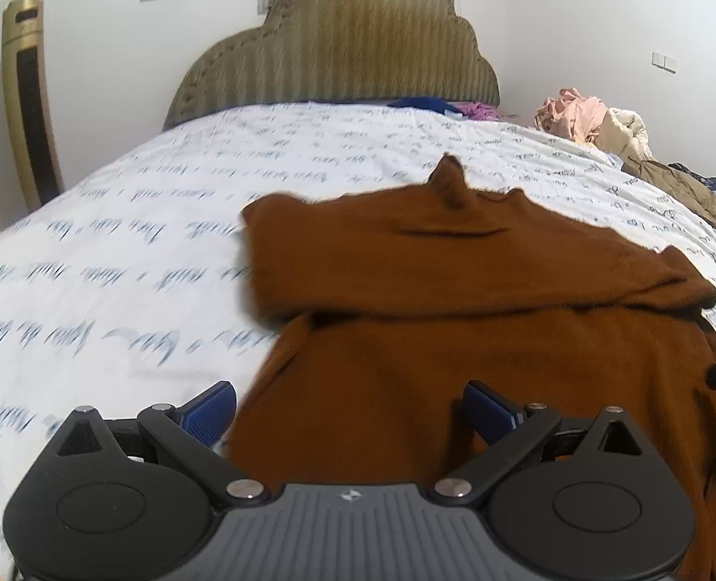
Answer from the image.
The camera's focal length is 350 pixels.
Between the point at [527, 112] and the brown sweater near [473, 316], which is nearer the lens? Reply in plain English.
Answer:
The closer one is the brown sweater near [473, 316].
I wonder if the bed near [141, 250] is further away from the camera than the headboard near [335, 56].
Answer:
nope
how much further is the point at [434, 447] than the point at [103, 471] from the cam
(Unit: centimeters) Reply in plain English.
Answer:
That's about 8.3 cm.
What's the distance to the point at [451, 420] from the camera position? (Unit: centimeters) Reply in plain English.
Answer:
Depth: 14.5 cm.
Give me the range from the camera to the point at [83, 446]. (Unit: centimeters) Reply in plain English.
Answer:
6.6 cm from the camera.
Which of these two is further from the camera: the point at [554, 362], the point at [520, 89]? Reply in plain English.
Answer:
The point at [520, 89] is further away.
